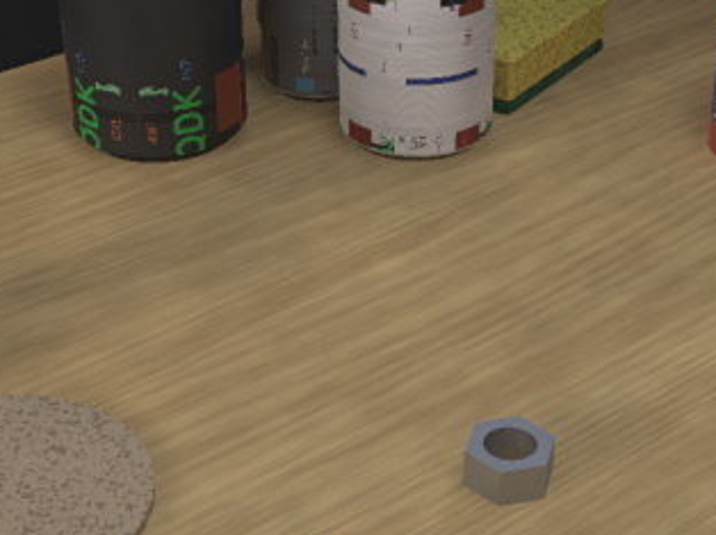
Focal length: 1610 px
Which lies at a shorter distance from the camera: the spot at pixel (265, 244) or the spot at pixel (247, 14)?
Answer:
spot at pixel (265, 244)
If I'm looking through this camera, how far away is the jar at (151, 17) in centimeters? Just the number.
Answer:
64.3
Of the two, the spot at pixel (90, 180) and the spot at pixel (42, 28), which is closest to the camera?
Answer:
spot at pixel (90, 180)
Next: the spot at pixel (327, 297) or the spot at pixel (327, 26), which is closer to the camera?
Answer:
spot at pixel (327, 297)
